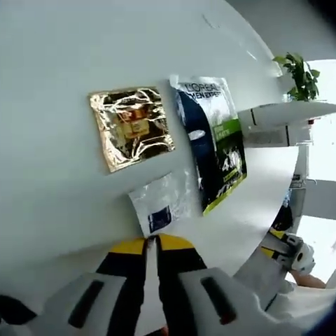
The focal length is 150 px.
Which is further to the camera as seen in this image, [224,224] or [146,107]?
[224,224]

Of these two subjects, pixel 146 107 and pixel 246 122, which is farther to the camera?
pixel 246 122

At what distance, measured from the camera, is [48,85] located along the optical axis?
2.80 inches

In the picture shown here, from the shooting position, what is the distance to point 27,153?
68mm

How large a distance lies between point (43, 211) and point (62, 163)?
0.040 meters

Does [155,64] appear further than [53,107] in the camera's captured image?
Yes

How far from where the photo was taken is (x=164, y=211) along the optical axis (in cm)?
13.7

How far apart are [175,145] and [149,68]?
82 mm

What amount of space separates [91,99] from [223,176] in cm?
16.7

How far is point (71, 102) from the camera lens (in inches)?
3.35

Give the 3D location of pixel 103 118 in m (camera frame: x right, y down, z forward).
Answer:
(-0.047, -0.037, 0.098)

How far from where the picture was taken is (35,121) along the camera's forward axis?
0.070 m

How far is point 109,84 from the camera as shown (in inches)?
3.97

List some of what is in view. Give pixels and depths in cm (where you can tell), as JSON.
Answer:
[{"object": "clear sachet", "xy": [161, 206]}, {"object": "green-and-black pouch", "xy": [216, 147], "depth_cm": 16.8}, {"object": "white table", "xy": [13, 154]}, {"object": "gold sachet", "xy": [131, 127], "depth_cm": 11.1}]

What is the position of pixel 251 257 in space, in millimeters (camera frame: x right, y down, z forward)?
(257, 262, 328)

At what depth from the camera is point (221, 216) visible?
19.8cm

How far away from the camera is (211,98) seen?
0.535 ft

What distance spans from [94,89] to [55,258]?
146 millimetres
